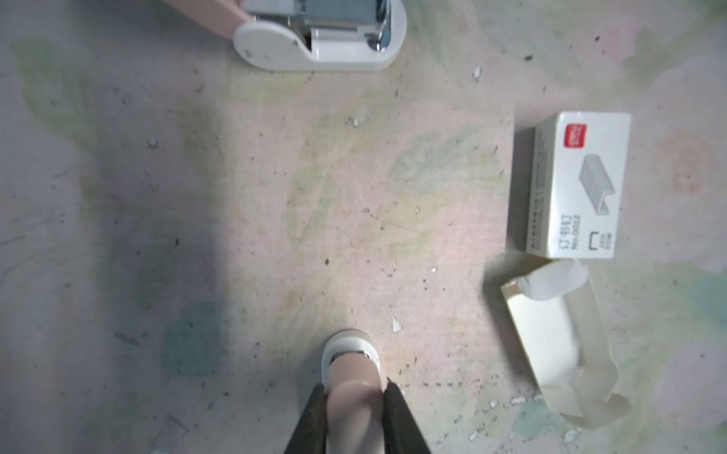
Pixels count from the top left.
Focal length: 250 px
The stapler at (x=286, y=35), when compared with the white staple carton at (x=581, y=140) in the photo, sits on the left.
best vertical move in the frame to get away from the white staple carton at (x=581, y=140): down
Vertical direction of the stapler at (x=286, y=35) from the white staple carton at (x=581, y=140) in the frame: up
